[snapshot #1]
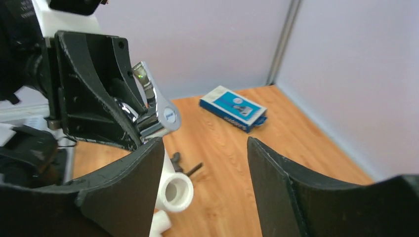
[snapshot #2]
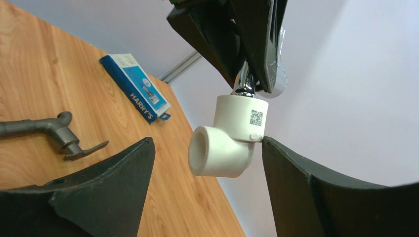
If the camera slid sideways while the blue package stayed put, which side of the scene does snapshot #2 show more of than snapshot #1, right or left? right
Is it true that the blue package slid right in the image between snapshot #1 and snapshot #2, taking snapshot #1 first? no
